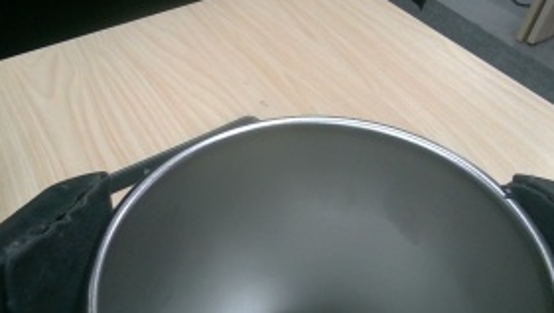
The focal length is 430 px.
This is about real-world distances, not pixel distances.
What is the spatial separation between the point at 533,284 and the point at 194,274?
6.7 centimetres

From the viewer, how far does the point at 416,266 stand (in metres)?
0.098

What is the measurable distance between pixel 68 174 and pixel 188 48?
0.175m

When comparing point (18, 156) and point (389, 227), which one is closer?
point (389, 227)

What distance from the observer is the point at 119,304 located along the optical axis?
0.257ft

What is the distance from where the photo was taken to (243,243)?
10.5cm

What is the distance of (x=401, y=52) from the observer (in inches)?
16.43

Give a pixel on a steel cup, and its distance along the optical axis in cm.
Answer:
(322, 249), 11.0 cm

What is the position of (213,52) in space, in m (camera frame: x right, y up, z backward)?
(-0.061, 0.101, -0.414)

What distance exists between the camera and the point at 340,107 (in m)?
0.362

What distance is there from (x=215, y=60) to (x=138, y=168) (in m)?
0.242

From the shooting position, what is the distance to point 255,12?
463 mm

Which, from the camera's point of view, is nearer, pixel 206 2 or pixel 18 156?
pixel 18 156

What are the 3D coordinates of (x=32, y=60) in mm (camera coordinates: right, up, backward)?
(-235, 93, -404)

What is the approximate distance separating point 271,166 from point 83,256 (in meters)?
0.045

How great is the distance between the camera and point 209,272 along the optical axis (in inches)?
3.90

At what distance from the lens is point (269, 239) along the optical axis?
0.108 metres

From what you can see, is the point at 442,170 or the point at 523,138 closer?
the point at 442,170
